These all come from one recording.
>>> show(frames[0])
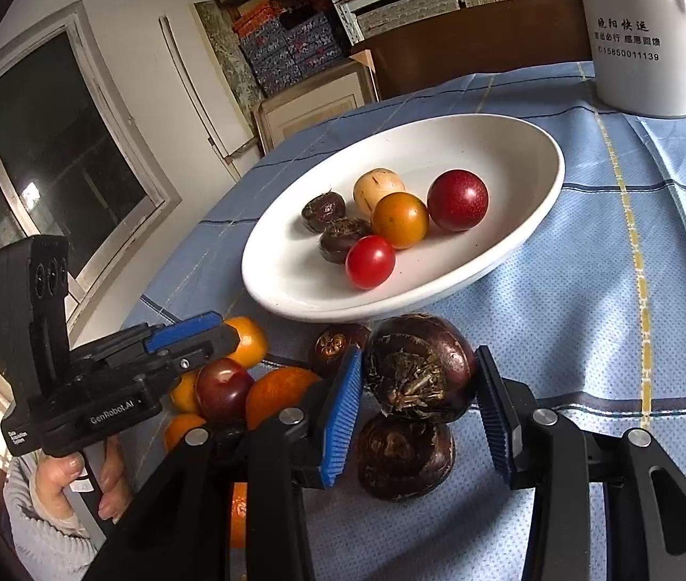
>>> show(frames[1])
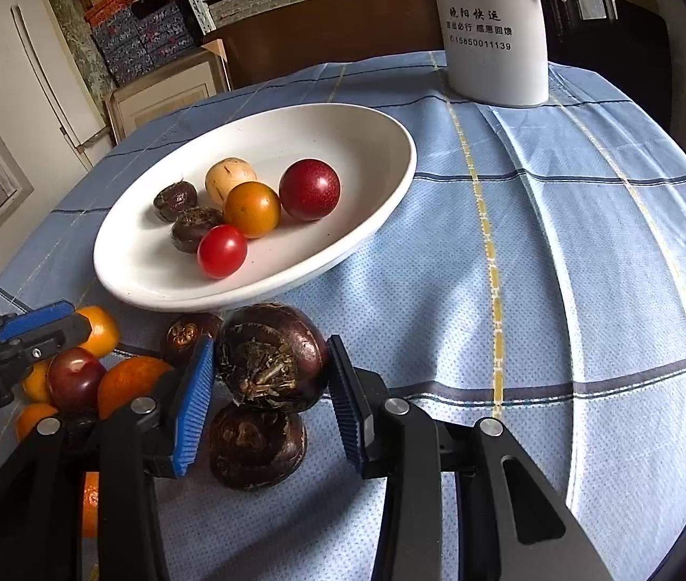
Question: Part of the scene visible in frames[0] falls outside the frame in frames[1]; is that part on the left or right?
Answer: Left

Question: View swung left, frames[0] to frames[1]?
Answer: No

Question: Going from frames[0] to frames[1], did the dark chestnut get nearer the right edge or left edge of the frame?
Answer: Left edge

